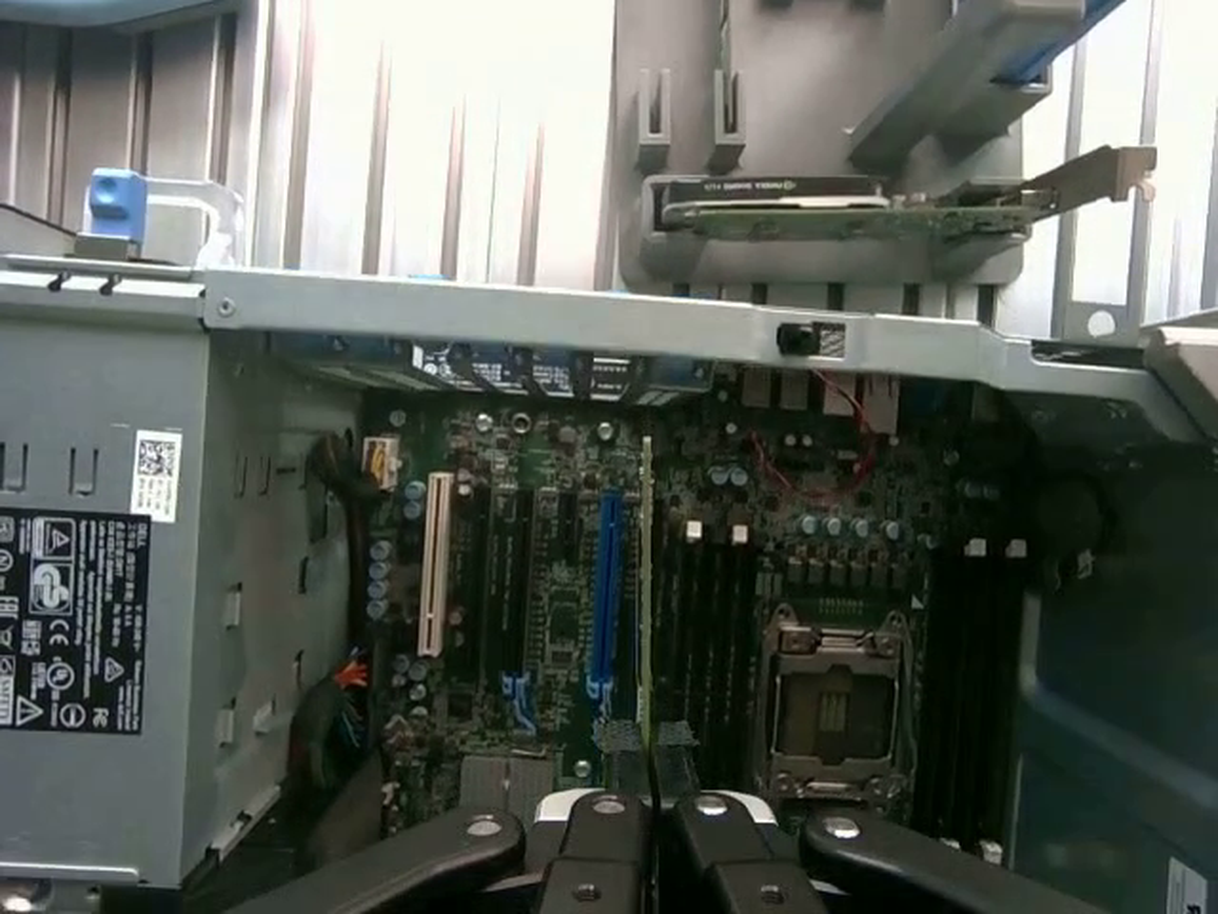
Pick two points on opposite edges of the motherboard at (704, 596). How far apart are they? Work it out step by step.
Actual size ≈ 27.4 cm
Endpoints: (366, 605), (927, 591)
Apparent size = √((927 − 366)² + (605 − 591)²) = 561 px
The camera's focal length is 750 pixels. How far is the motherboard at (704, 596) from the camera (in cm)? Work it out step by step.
Depth = focal length × actual size ÷ apparent size = 750 × 27.4 ÷ 561 = 36.6 cm
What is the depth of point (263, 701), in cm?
27.1
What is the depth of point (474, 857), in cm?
8.3
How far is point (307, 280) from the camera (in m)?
0.21
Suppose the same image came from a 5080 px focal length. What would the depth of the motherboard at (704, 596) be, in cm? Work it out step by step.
Depth = focal length × actual size ÷ apparent size = 5080 × 27.4 ÷ 561 = 248.1 cm
